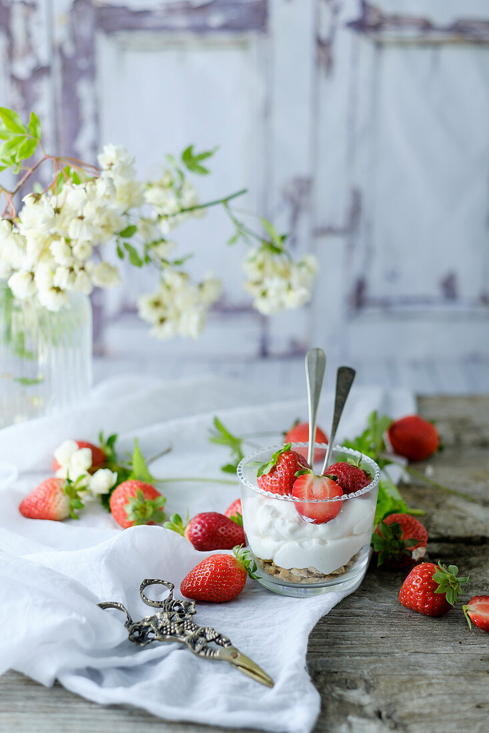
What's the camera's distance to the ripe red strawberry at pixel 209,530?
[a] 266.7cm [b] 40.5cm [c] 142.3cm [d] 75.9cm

[d] 75.9cm

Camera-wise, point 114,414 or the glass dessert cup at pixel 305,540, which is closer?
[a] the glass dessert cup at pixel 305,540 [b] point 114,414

[a] the glass dessert cup at pixel 305,540

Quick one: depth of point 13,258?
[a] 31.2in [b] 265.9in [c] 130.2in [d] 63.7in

[a] 31.2in

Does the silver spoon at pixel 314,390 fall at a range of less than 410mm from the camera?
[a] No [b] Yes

[a] No

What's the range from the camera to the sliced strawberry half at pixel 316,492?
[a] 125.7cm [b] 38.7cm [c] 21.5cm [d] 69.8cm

[d] 69.8cm

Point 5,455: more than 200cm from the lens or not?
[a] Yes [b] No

[b] No

